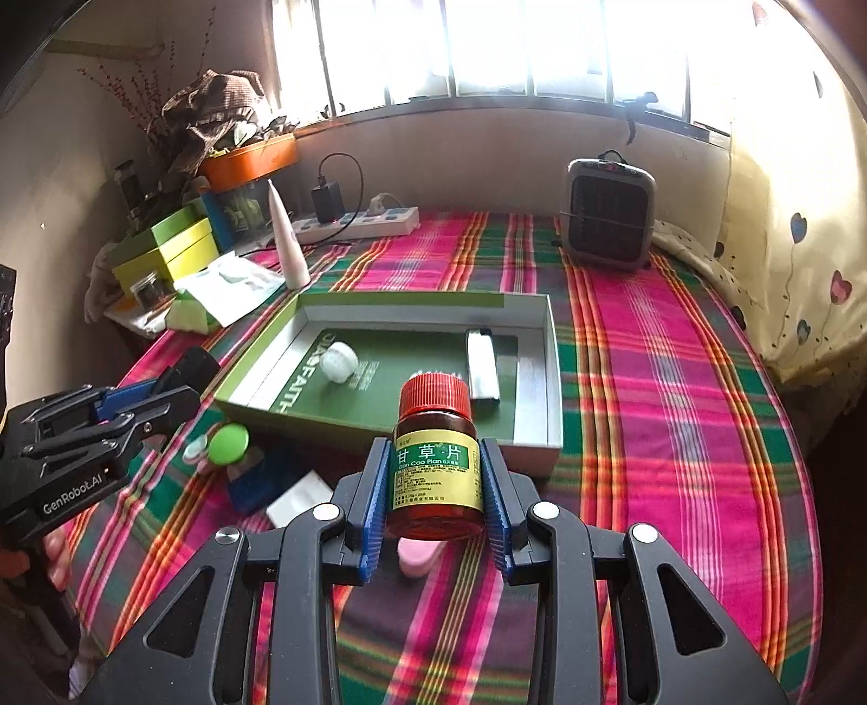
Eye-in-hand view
Prompt: In a camera frame with z pointing forward, is the z-offset from the silver lighter at pixel (481, 372) to the medicine bottle at pixel (435, 467) negative or positive?
Response: negative

Prompt: A gripper starting at the camera moves straight at a fixed speed. Which of the medicine bottle at pixel (435, 467) or the white ribbed ball at pixel (339, 362) takes less time to reach?
Response: the medicine bottle

